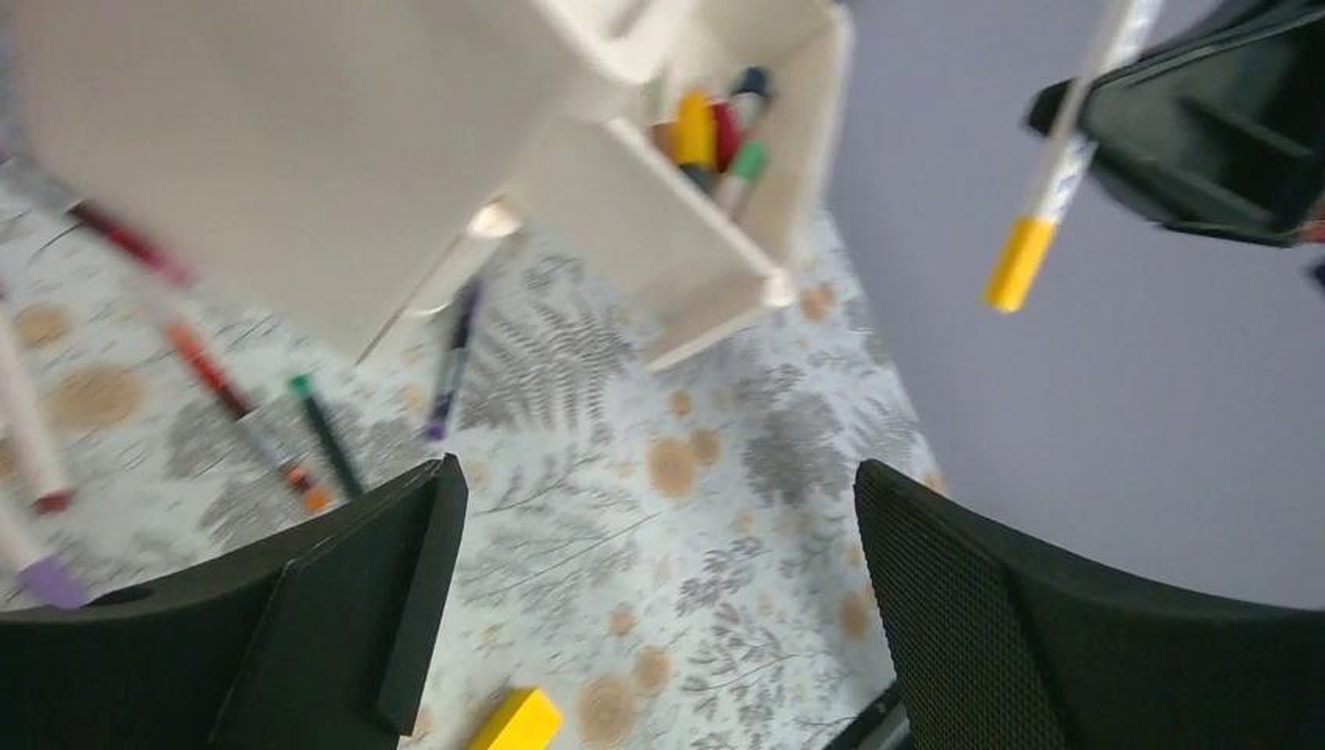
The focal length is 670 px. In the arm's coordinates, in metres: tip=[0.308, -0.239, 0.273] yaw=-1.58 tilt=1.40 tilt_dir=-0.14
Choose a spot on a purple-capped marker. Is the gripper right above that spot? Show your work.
Purple-capped marker: at (453, 363)
Spot straight below the gripper: (333, 609)
Error right in the picture ≈ 0.036 m
Error up in the picture ≈ 0.148 m
Picture right, in the arm's axes = (cos(yaw), sin(yaw)) = (cos(-1.58), sin(-1.58)) = (-0.009, -1.000)
Picture up, in the arm's axes = (-sin(yaw), cos(yaw)) = (1.000, -0.009)
Move = error right × picture right + error up × picture up = 0.036 × (-0.009, -1.000) + 0.148 × (1.000, -0.009) = (0.148, -0.037) m
Target = tip + move = (0.308, -0.239) + (0.148, -0.037) = (0.456, -0.276) m
Distance to move = √(0.148² + (-0.037)²) = 0.153 m
Lined up (within 0.02 m)? 0.153 ≥ 0.02, so no
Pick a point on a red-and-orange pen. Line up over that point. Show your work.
Red-and-orange pen: at (186, 344)
Spot straight below the gripper: (333, 609)
Error right in the picture ≈ -0.096 m
Error up in the picture ≈ 0.113 m
Picture right, in the arm's axes = (cos(yaw), sin(yaw)) = (cos(-1.58), sin(-1.58)) = (-0.009, -1.000)
Picture up, in the arm's axes = (-sin(yaw), cos(yaw)) = (1.000, -0.009)
Move = error right × picture right + error up × picture up = -0.096 × (-0.009, -1.000) + 0.113 × (1.000, -0.009) = (0.114, 0.095) m
Target = tip + move = (0.308, -0.239) + (0.114, 0.095) = (0.422, -0.144) m
Distance to move = √(0.114² + 0.095²) = 0.148 m
Lined up before the move (within 0.02 m)? 0.148 ≥ 0.02, so no
